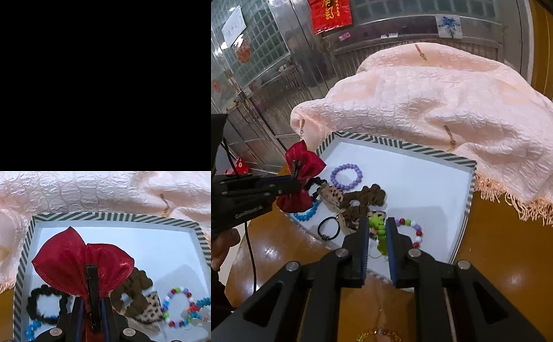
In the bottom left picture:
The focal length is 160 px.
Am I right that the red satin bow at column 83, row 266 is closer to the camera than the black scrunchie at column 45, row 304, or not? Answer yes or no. yes
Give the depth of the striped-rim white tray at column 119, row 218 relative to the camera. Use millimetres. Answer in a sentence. Seen from the camera, the striped-rim white tray at column 119, row 218 lies at a depth of 274 mm.
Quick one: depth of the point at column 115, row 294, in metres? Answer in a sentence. The distance between the lens and the point at column 115, row 294 is 0.210 m.
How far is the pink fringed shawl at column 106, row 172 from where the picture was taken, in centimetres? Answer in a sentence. The pink fringed shawl at column 106, row 172 has a depth from the camera of 22.6 cm.
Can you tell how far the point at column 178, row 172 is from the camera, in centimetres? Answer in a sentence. The point at column 178, row 172 sits 27.4 cm from the camera.
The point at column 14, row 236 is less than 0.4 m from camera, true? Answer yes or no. yes
